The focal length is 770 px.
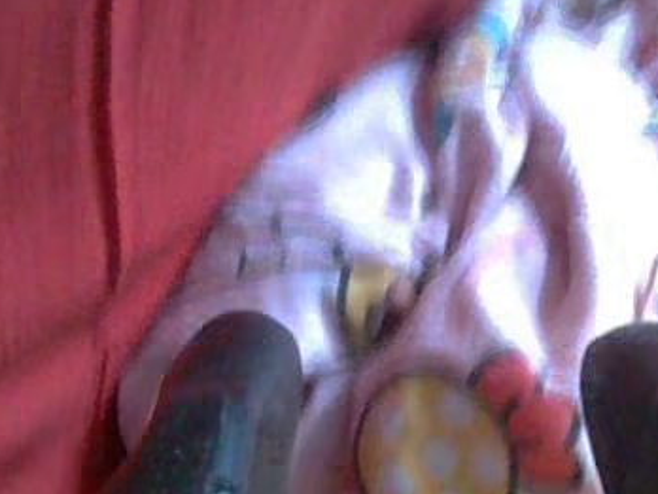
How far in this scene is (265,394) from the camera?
0.079m

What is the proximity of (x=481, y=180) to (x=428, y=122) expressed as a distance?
5.6cm

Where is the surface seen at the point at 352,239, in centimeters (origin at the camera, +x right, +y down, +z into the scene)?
(1.0, -0.3, 33.5)

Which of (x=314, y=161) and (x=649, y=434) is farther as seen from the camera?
(x=314, y=161)

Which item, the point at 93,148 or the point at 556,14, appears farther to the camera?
the point at 556,14

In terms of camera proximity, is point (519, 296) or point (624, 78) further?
point (624, 78)

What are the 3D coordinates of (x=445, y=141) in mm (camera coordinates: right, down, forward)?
(60, -55, 398)

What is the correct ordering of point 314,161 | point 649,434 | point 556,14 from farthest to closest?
1. point 556,14
2. point 314,161
3. point 649,434

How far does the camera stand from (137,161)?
200 mm

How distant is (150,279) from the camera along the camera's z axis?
281 millimetres

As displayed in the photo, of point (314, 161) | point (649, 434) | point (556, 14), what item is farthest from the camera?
point (556, 14)

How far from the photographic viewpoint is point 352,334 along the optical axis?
31.9 cm

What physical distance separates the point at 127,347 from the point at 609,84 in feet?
1.201

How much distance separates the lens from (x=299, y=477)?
309 mm

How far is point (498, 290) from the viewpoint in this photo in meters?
0.312

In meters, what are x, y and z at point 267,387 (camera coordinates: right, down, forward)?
(-0.007, 0.015, 0.081)

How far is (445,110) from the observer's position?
41.2 cm

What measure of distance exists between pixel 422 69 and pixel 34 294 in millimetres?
314

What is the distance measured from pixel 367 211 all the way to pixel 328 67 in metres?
0.067

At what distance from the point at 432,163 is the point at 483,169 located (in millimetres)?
27

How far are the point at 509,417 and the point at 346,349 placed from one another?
7.5cm

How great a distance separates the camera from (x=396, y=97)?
42.2cm

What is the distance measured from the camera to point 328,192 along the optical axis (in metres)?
0.351
